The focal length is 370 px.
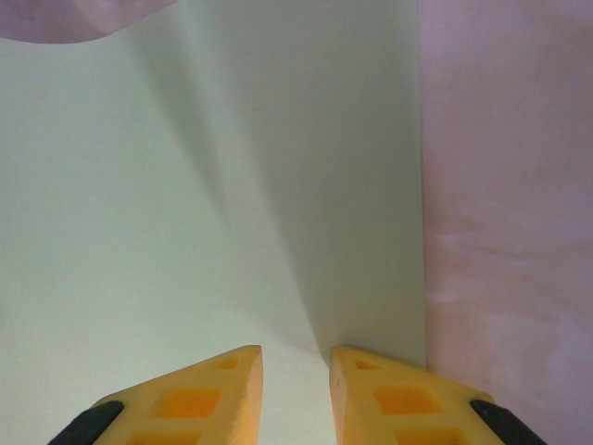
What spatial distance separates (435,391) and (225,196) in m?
0.069

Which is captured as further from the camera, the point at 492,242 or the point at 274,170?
the point at 274,170

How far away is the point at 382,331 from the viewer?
84mm

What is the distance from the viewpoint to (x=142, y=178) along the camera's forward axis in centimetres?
12.2

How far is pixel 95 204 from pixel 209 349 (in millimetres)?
75

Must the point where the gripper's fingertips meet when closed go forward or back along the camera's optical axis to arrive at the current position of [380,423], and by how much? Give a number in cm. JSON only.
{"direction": "back", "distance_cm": 3.5}

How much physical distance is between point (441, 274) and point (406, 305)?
0.011 m

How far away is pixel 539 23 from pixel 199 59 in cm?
7.5

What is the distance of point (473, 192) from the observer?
0.066 meters

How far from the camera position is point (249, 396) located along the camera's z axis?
0.071 meters

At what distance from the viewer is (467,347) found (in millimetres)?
73

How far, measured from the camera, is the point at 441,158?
6.7cm

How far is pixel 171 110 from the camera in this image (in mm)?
106

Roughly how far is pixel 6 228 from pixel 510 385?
0.260 m

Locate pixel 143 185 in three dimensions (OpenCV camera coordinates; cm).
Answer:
(-5.2, -1.4, 12.3)

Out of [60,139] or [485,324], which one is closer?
[485,324]

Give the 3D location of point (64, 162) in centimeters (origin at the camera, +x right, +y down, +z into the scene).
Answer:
(-9.8, -2.7, 15.2)

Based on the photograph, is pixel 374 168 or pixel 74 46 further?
pixel 74 46

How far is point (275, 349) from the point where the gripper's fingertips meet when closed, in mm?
14

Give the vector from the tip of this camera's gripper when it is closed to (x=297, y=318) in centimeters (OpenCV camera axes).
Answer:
(0.0, -1.1, 0.4)

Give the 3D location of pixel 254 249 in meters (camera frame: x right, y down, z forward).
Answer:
(-0.012, 0.006, 0.101)

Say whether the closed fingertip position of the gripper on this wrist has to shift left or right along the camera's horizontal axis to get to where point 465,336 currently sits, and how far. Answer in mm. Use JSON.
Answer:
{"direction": "right", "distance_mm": 33}

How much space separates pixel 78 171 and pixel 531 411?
0.165 meters

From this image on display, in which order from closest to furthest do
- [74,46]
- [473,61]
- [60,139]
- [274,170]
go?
[473,61], [274,170], [74,46], [60,139]

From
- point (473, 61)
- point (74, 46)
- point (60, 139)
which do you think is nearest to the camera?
point (473, 61)

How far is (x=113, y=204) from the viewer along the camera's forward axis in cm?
13.8

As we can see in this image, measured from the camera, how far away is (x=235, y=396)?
0.216ft
